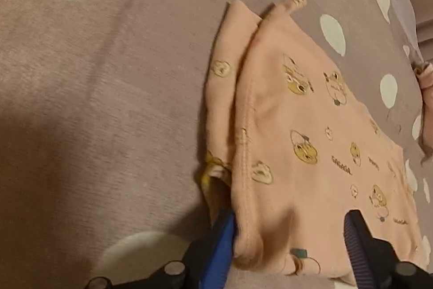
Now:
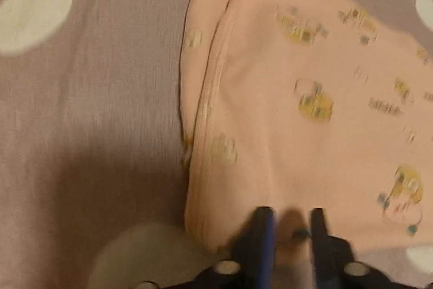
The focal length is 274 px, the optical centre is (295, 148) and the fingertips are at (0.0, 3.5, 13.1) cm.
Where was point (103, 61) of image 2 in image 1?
[139, 58]
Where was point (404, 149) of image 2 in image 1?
[350, 202]
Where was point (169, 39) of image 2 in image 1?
[199, 57]
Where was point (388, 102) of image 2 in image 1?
[341, 162]
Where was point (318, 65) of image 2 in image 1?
[301, 118]
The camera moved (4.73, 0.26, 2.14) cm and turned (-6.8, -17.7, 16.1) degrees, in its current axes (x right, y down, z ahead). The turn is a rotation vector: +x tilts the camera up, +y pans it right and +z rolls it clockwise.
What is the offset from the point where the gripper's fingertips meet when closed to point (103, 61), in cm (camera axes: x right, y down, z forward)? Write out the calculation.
Match in image 1: (139, 58)
Lens distortion: too large to triangulate
Depth ≈ 11.2 cm
Right of the camera ≈ -10.1 cm
Down from the camera ≈ -4.5 cm
From the fingertips = (right, down, depth) - fingertips = (-10.1, -4.5, 11.2) - (0.0, 3.5, 13.1) = (-10.1, -8.0, -1.9) cm
Between the fingers? no
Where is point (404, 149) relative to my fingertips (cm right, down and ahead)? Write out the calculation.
Match in image 1: (350, 202)
Lens distortion: small
Corrected for the turn = (350, 202) rotated by (6.8, 17.7, -16.1) degrees = (455, 142)
Parallax in x = 455 - 404 = 51 px
Pixels from centre = 455 - 295 = 160 px
Depth = (focal length * move right - pixels from centre * move ahead) / parallax = (274 * 4.73 - 160 * 2.14) / 51 = (1296.02 - 342.4) / 51 = 953.62 / 51 = 18.7 cm
Right of the camera ≈ 7.9 cm
Down from the camera ≈ 0.1 cm
From the fingertips = (right, down, depth) - fingertips = (7.9, 0.1, 18.7) - (0.0, 3.5, 13.1) = (7.9, -3.4, 5.6) cm
Between the fingers? no
